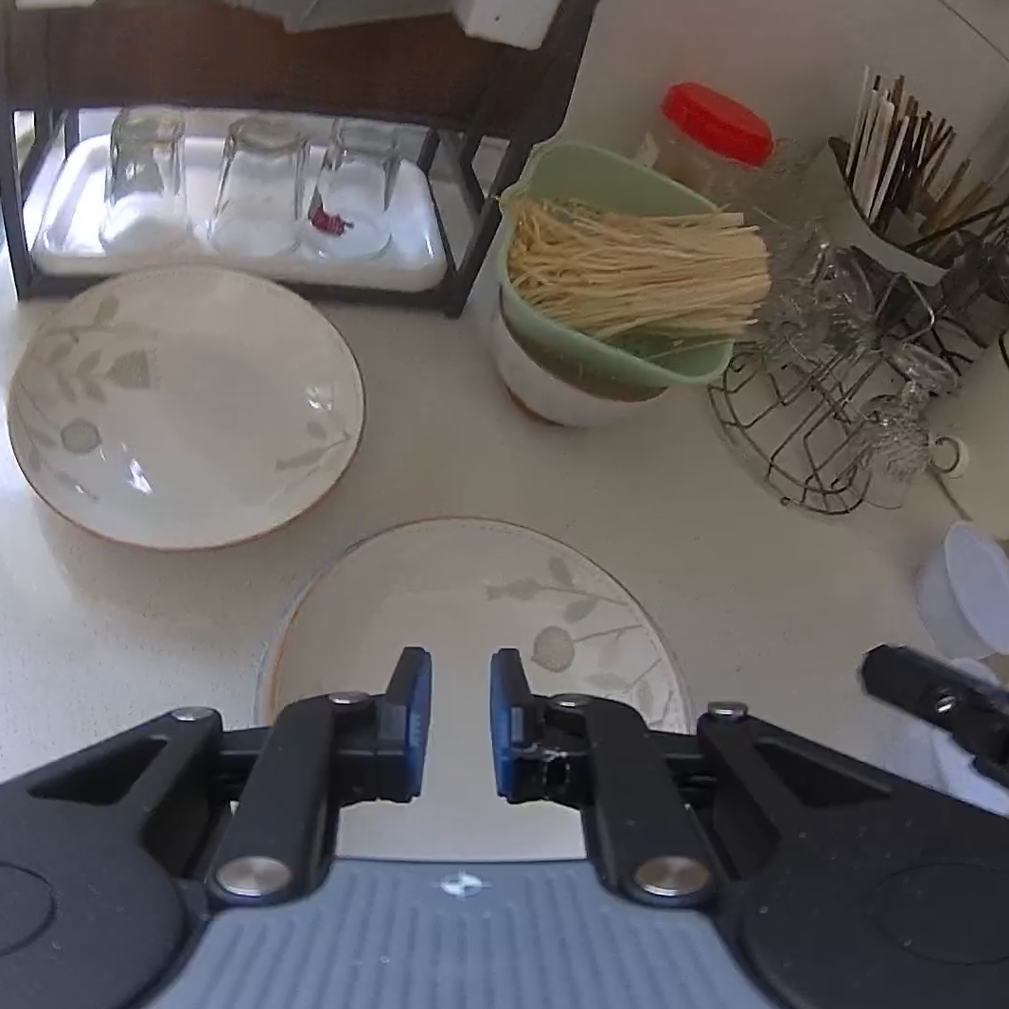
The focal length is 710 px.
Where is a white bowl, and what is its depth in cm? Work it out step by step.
Pixel: (547, 395)
Edges: (492, 350), (627, 416)
Apparent span = √((627 − 492)² + (416 − 350)²) = 150 px
True span ≈ 8.6 cm
Depth = focal length × true span / apparent span = 710 × 8.6 / 150 = 40.7 cm
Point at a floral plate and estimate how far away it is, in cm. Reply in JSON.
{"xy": [184, 408], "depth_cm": 36.6}
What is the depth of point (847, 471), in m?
0.52
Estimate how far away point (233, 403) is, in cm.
37.9
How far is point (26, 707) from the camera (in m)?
0.26
